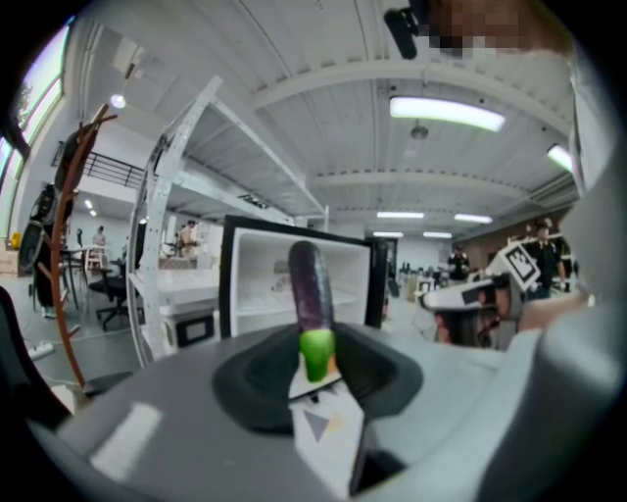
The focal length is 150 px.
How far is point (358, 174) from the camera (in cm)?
263.0
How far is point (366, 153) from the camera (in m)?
2.035
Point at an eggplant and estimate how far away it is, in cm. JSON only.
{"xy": [308, 269], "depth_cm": 11.2}
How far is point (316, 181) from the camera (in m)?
2.910
